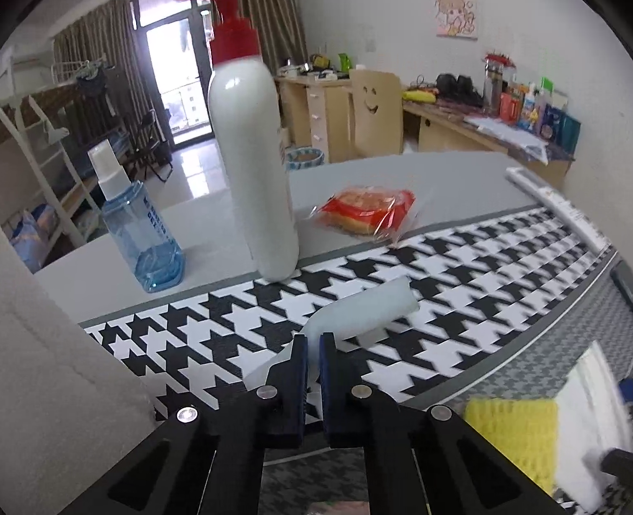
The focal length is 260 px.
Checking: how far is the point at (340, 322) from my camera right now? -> 132 mm
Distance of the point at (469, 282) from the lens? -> 173 mm
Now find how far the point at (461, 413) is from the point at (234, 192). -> 177 mm
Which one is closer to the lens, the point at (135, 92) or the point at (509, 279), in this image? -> the point at (509, 279)
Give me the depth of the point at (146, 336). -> 156 mm
